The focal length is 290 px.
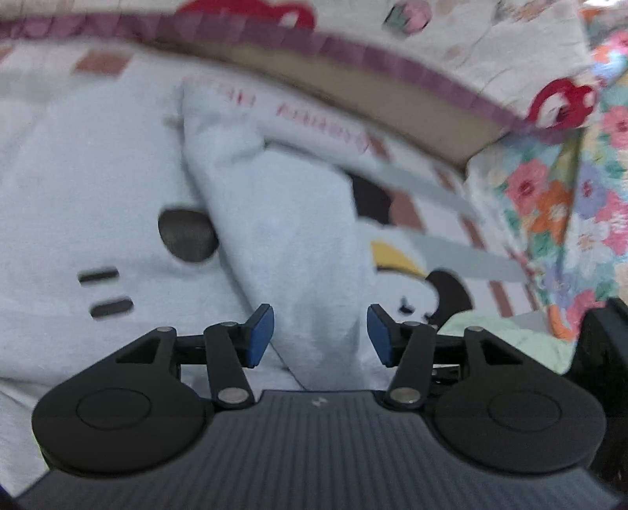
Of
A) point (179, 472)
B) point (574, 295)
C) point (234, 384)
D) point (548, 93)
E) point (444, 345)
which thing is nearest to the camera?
point (179, 472)

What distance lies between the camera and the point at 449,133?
52.4cm

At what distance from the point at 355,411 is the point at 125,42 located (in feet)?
1.628

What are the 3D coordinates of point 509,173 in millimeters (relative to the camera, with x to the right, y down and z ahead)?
(440, -193, 576)

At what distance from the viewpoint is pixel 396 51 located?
1.212 feet

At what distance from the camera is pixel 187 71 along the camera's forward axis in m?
0.317

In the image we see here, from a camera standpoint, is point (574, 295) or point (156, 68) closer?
point (156, 68)

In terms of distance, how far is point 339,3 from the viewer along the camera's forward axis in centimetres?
29.7

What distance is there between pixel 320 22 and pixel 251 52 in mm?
109

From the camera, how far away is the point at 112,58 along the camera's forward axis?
0.812 feet

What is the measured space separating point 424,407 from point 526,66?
0.605m

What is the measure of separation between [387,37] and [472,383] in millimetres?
462

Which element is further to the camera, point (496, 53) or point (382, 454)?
point (496, 53)

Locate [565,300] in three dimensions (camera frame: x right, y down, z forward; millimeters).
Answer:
(649, 120, 583)

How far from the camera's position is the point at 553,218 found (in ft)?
1.872

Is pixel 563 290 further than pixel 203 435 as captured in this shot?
Yes

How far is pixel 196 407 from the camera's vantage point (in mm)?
56

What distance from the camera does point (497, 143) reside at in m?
0.558

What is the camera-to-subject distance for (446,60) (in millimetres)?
374

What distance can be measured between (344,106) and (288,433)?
0.505m

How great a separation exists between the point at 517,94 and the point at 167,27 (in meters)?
0.605

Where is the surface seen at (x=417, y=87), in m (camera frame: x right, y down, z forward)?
(0.164, -0.291, 0.432)

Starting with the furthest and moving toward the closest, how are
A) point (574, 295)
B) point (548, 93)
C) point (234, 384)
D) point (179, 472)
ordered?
point (574, 295), point (548, 93), point (234, 384), point (179, 472)
